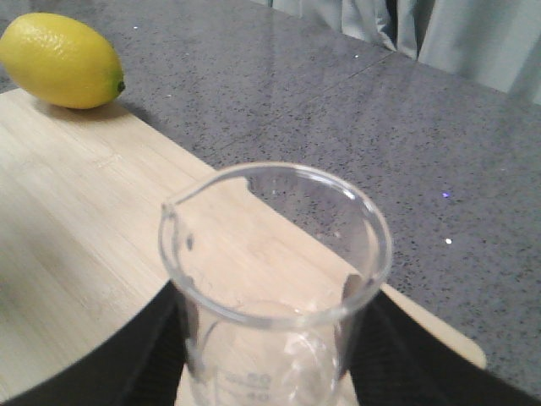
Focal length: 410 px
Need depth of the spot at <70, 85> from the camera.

Close to 0.288 m.

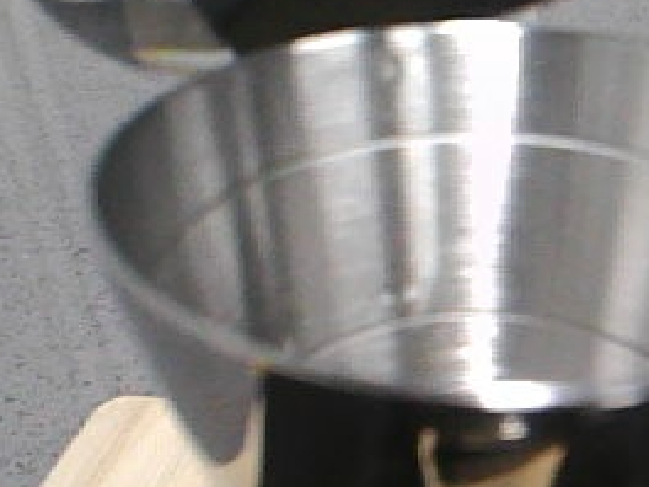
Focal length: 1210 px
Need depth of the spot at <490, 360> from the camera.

Close to 0.128 m.

